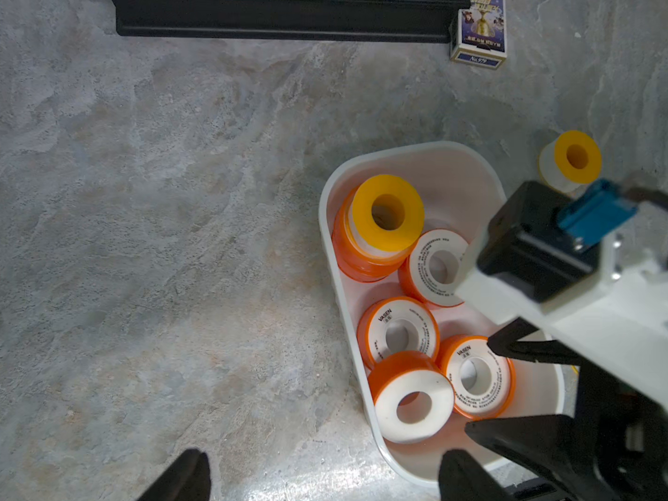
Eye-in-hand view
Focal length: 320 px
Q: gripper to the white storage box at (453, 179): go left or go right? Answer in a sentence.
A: In this image, the white storage box at (453, 179) sits on the gripper's right.
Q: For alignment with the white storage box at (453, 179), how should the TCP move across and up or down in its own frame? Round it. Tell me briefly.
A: Shift 13 cm right and 3 cm up.
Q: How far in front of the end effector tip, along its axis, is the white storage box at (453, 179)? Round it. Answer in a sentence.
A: In the pointing direction, the distance still to close between the jaws and the white storage box at (453, 179) is 26 cm.
